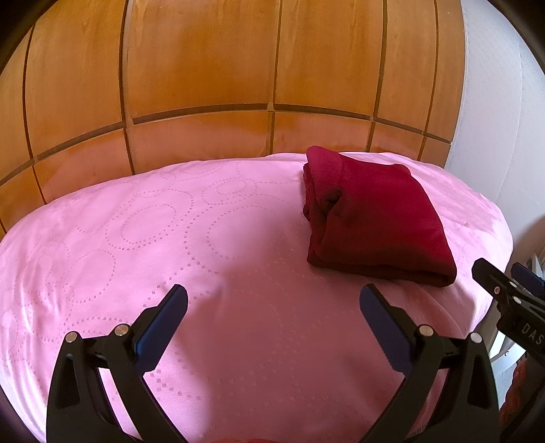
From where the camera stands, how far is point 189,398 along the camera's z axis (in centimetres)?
11.8

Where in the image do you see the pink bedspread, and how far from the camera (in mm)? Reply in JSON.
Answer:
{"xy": [136, 239], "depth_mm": 259}

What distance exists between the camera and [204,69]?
381mm

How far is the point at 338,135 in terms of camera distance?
0.62 m

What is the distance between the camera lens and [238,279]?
0.22m

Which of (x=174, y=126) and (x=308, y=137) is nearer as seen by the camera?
(x=174, y=126)

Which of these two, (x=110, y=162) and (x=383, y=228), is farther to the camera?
(x=110, y=162)

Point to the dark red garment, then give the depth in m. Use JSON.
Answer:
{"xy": [375, 218], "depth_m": 0.242}

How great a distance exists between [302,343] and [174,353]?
11.6 cm

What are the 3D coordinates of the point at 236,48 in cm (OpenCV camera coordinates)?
(-8.6, -43.4, 36.7)

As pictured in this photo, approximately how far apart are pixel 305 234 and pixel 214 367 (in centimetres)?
20.3

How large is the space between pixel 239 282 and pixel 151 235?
0.15 meters

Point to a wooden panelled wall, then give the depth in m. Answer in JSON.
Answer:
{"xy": [238, 68], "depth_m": 0.407}

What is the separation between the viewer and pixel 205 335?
0.17m

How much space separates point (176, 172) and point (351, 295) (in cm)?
42.1

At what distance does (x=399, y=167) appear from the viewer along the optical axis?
383mm

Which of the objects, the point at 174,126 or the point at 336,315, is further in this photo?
the point at 174,126

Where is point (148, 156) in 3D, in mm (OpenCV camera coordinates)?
(-329, -190, 468)

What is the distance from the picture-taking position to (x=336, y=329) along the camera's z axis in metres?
0.18

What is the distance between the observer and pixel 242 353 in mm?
158
